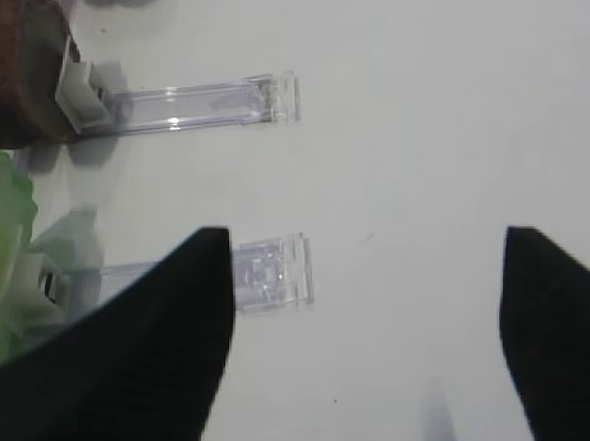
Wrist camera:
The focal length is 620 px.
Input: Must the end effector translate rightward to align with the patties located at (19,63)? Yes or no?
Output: No
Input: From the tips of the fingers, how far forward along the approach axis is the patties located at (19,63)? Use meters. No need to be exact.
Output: Roughly 0.22 meters
